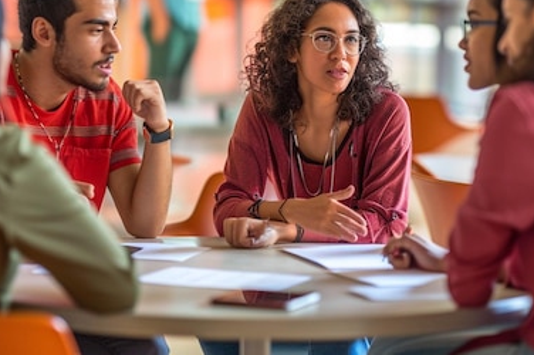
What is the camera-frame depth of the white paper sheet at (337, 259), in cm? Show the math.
Edge pixels: (283, 251), (382, 251)
True size across the view: about 20.7 cm
Size in the image = 382 - 283 = 99 px
Focal length: about 1320 px
Distance = focal length * true size / size in the image = 1320 * 20.7 / 99 = 276.0 cm
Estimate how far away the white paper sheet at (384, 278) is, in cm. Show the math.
Edge pixels: (338, 276), (445, 276)
True size across the view: about 20.8 cm
Size in the image = 445 - 338 = 107 px
Distance = focal length * true size / size in the image = 1320 * 20.8 / 107 = 256.6 cm
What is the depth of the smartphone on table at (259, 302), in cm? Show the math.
Edge pixels: (210, 300), (317, 302)
True size across the view: about 18.9 cm
Size in the image = sqrt((317 - 210)^2 + (302 - 300)^2) = 107 px
Distance = focal length * true size / size in the image = 1320 * 18.9 / 107 = 233.2 cm
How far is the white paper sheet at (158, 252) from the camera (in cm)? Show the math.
Edge pixels: (124, 245), (201, 248)
True size across the view: about 16.5 cm
Size in the image = sqrt((201 - 124)^2 + (248 - 245)^2) = 77 px
Distance = focal length * true size / size in the image = 1320 * 16.5 / 77 = 282.9 cm
